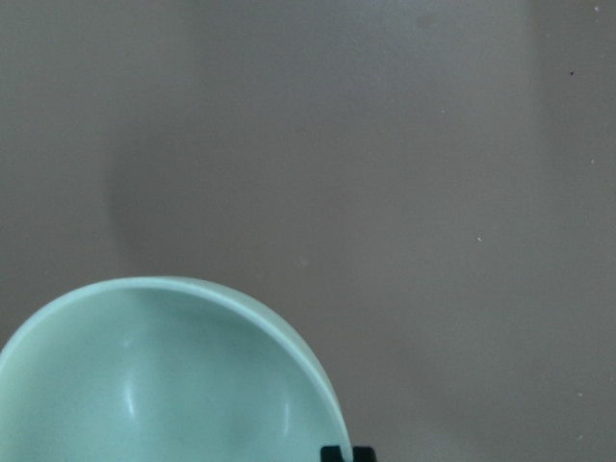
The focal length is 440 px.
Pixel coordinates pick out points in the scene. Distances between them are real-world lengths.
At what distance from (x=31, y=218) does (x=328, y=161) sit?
0.776ft

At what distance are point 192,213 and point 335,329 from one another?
13.6 cm

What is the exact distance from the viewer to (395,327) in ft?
1.055

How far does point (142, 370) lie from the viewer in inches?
8.02

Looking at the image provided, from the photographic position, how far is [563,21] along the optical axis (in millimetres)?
293

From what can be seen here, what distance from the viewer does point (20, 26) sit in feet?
1.102

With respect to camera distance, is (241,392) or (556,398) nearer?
(241,392)

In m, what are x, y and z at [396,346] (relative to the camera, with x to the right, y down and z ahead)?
(0.063, 0.085, 0.323)

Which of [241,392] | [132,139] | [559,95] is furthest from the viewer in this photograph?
[132,139]

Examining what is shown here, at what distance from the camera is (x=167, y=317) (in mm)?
203

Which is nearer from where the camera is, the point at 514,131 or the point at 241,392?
the point at 241,392

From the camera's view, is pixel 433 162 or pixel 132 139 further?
pixel 132 139

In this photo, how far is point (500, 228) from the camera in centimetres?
30.8

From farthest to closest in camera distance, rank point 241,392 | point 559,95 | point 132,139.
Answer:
point 132,139, point 559,95, point 241,392

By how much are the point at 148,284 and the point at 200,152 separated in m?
0.156

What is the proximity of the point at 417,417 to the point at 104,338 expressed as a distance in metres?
0.230

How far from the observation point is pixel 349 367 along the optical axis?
1.075 ft

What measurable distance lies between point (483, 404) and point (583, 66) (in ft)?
0.792

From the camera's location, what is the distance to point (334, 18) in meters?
0.309

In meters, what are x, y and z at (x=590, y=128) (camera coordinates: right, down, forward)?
(0.188, -0.067, 0.296)

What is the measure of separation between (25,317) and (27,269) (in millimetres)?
39

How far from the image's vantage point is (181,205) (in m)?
0.333

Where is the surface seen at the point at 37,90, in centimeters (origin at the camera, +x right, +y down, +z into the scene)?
(-20.8, -10.6, 33.8)
